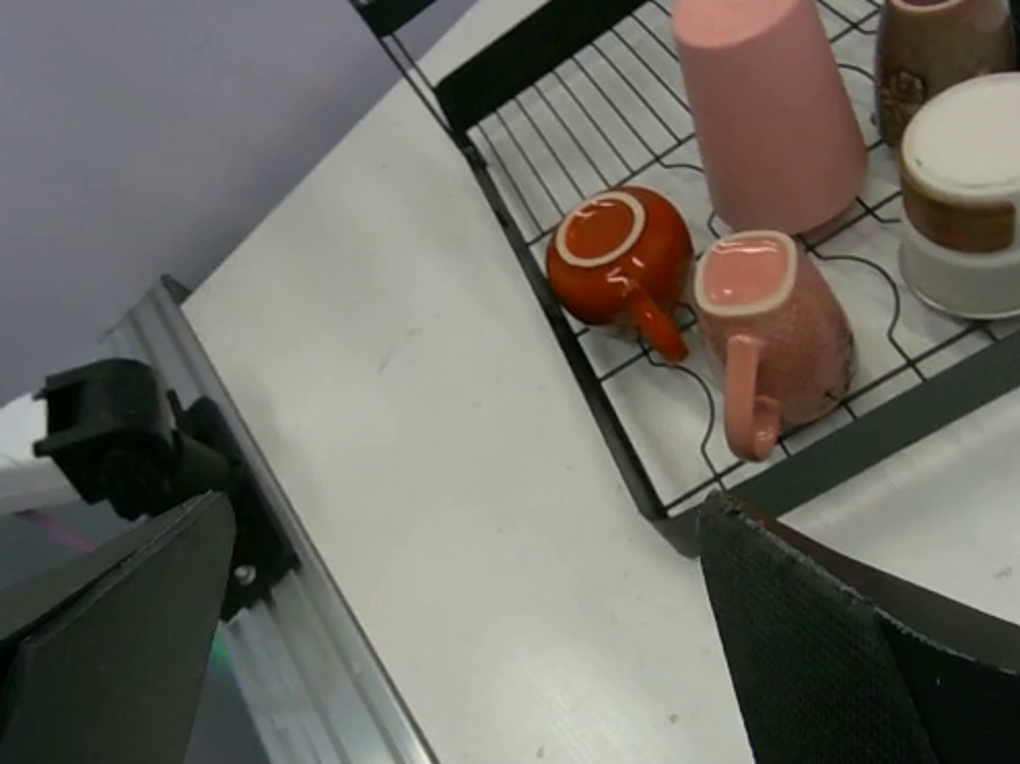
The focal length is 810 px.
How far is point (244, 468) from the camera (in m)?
0.61
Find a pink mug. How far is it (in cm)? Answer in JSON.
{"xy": [773, 322], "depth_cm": 33.9}
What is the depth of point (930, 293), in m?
0.38
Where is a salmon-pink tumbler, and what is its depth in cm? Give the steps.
Position in the image: (784, 155)
Endpoints: (693, 112), (839, 78)
Size in pixels = sqrt((839 - 693)^2 + (112 - 78)^2) = 150 px
True size ≈ 7.0 cm
Distance = focal length * true size / size in pixels = 810 * 7.0 / 150 = 37.8 cm
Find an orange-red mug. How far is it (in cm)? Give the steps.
Position in the image: (623, 250)
Endpoints: (616, 325), (622, 188)
Size in pixels = sqrt((622 - 616)^2 + (325 - 188)^2) = 137 px
True size ≈ 7.6 cm
Distance = focal length * true size / size in pixels = 810 * 7.6 / 137 = 44.9 cm
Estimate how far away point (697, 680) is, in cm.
39.3
